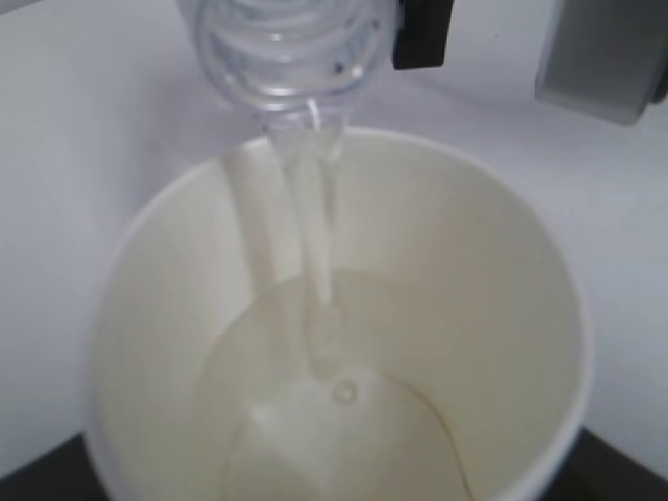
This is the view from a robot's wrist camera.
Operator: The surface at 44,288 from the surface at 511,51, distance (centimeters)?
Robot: They're about 29.6 cm apart.
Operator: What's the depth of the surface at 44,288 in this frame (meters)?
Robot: 0.216 m from the camera.
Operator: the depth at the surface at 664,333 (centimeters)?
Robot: The camera is 20.4 cm from the surface at 664,333.
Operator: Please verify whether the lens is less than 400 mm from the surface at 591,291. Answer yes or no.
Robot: yes
